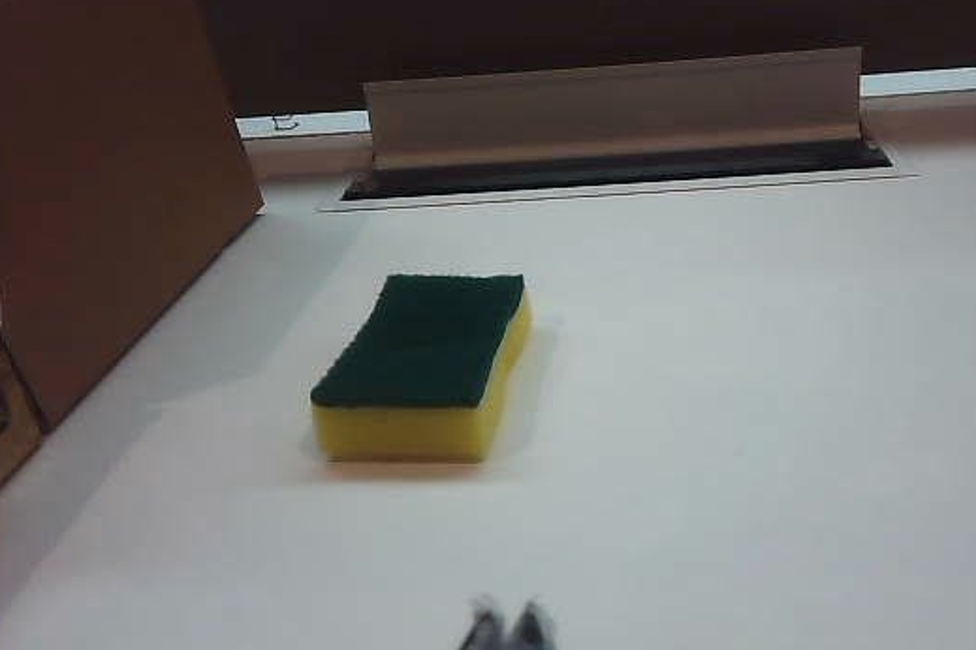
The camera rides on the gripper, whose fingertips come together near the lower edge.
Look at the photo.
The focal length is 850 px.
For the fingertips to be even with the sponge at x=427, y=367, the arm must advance 22.4 cm.
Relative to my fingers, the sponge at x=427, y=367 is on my left.
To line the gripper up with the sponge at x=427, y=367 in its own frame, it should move 6.5 cm to the left and 13.3 cm down.
